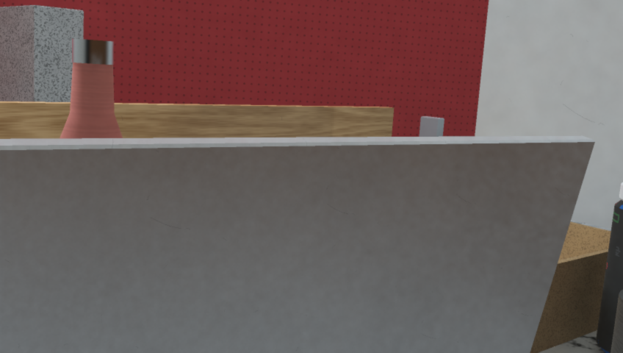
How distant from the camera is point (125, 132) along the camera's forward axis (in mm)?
1008

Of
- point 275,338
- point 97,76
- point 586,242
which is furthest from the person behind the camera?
point 586,242

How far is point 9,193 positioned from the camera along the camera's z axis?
18.9 centimetres

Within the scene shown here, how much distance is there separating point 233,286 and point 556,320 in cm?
41.4

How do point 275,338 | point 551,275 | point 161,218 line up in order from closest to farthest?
point 161,218 → point 275,338 → point 551,275

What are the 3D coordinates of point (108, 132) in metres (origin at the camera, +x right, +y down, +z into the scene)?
(-0.150, -0.033, 0.501)

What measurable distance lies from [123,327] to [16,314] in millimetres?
35

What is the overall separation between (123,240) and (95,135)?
0.30 meters

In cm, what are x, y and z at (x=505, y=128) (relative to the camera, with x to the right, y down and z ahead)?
(34.5, -8.6, 120.8)

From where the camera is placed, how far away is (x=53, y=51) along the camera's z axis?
274.3 cm

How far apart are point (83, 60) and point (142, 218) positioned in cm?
31.2

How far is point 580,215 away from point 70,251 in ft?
3.44

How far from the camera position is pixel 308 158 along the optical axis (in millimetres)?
244

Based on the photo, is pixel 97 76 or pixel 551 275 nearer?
pixel 551 275

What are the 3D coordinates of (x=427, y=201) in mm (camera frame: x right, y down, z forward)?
(49, 11, 288)

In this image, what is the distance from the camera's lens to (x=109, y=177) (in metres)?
0.20

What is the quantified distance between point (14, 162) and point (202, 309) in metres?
0.09

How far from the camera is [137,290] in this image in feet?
0.73

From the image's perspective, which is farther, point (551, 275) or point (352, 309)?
point (551, 275)

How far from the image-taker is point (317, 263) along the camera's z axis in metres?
0.27

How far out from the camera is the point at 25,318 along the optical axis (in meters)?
0.20

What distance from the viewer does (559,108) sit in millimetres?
1132
